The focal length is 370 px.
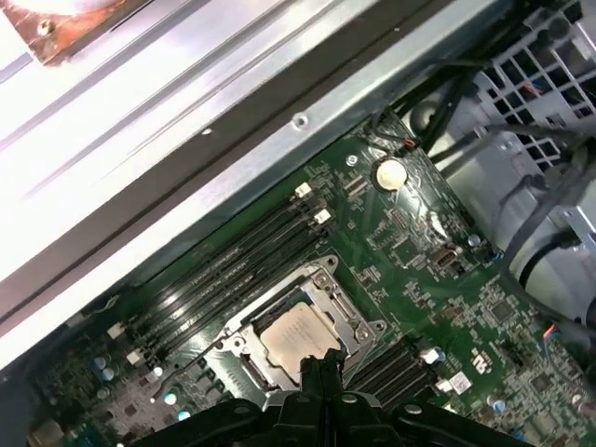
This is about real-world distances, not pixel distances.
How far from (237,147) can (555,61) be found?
0.197 m

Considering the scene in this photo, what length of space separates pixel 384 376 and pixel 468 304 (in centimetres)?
7.7

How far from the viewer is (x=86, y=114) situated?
26.1 centimetres

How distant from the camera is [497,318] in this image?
256 millimetres

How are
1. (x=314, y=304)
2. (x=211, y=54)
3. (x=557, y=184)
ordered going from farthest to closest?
(x=211, y=54), (x=314, y=304), (x=557, y=184)

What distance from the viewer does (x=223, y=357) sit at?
250 mm

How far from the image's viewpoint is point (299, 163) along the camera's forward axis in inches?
9.58

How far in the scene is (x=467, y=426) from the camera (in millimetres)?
97

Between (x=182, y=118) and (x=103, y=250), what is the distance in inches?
7.51

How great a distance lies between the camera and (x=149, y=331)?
0.245 m

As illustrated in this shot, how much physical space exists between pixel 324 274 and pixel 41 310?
17.2 cm

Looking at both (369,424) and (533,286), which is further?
(533,286)

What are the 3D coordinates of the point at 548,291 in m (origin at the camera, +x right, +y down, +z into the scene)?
(0.187, 0.047, 0.271)

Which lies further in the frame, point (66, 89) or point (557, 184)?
point (66, 89)

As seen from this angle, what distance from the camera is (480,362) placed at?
0.842ft

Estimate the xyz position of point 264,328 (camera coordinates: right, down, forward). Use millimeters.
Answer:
(-21, 66, 246)

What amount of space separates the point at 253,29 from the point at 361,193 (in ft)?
0.468

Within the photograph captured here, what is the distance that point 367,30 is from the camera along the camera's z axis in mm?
98

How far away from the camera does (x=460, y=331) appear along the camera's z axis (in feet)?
0.840

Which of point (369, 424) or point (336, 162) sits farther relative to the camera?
point (336, 162)

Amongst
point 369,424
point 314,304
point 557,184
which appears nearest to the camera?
point 369,424

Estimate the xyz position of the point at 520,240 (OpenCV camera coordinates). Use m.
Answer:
(0.127, 0.007, 0.208)

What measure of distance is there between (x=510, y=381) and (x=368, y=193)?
167 mm
